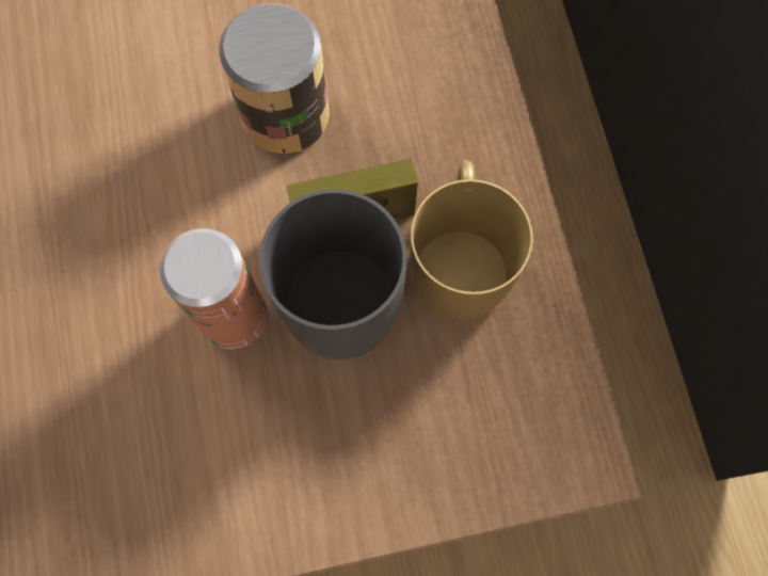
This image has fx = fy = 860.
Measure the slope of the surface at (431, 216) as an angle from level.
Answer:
about 88 degrees
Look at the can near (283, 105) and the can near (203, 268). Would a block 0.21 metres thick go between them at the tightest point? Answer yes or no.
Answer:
no
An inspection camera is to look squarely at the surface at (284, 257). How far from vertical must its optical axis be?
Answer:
about 88 degrees
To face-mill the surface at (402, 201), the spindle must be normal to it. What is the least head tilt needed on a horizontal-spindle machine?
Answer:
about 0 degrees
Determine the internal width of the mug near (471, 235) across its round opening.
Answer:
about 0.08 metres
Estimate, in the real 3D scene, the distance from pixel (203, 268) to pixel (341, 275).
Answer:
about 0.16 metres
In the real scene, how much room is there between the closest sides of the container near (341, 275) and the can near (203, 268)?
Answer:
about 0.01 metres
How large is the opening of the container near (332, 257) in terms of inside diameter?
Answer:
about 0.09 metres
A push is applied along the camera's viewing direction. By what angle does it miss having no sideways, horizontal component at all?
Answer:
about 17 degrees
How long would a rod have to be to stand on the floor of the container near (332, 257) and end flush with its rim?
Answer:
about 0.11 metres
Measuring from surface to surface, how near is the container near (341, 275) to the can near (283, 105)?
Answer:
about 0.09 metres
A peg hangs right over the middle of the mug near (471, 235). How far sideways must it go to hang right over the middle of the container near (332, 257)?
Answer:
about 0.10 metres
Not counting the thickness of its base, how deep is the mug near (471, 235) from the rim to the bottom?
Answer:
about 0.09 metres
